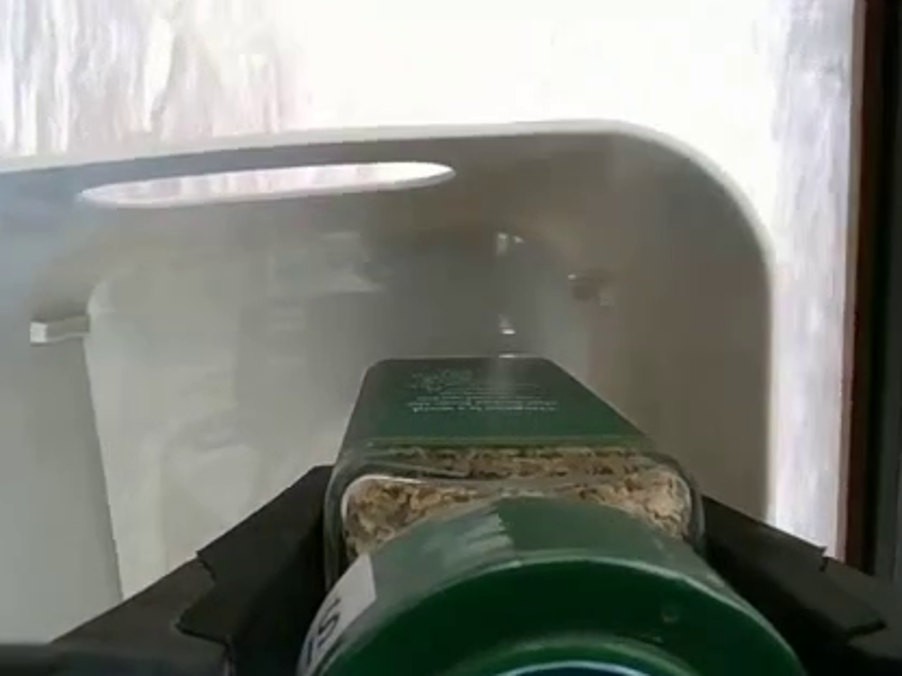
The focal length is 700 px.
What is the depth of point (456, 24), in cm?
17.0
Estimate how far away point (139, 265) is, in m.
0.175
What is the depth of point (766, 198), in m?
0.176
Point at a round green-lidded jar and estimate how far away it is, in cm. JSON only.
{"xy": [534, 635], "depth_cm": 5.5}
